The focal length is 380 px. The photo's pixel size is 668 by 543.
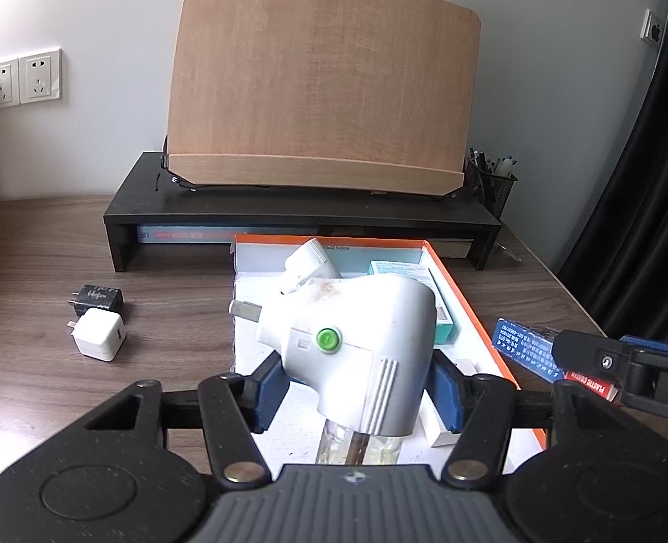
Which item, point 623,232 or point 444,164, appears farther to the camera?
point 623,232

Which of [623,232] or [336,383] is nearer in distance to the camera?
[336,383]

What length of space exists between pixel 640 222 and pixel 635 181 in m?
0.097

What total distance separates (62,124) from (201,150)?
29.3 cm

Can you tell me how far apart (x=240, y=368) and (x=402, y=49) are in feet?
1.344

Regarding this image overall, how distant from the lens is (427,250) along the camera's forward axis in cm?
44.2

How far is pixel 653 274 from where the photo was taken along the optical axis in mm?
580

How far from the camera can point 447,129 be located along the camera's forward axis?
0.465m

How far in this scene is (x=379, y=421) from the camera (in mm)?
112

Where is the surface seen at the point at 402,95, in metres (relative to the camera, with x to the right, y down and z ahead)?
(0.084, -0.221, 0.435)

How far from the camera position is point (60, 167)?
0.488 metres

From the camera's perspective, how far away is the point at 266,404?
0.347ft

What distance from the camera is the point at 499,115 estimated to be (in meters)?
0.602

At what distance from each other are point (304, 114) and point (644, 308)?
78.9 cm

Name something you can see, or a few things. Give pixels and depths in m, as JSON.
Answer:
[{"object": "wooden book stand", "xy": [319, 91], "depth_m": 0.413}, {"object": "orange-rimmed tray", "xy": [462, 304], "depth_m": 0.367}, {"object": "black riser", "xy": [299, 216], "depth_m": 0.404}, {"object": "black charger", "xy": [98, 298], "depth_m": 0.326}, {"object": "white charger", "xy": [100, 339], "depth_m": 0.284}]

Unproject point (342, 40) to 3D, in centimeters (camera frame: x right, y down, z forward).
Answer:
(0.7, -27.6, 39.3)

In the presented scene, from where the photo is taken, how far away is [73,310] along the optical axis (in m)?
0.332

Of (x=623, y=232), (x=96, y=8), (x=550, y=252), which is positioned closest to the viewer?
(x=96, y=8)
